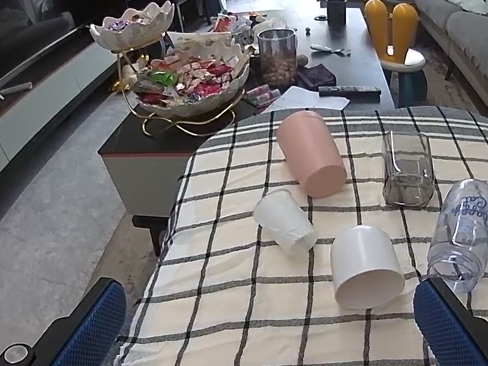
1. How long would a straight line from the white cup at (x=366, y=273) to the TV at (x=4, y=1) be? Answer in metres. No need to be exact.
Approximately 2.14m.
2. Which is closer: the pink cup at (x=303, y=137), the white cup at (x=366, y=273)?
The white cup is closer.
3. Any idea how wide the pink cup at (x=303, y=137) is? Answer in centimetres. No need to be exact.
7cm
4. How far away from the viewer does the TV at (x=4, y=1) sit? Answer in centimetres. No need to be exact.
Its depth is about 131cm.
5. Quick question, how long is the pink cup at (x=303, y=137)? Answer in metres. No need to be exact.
It's about 0.12m long.
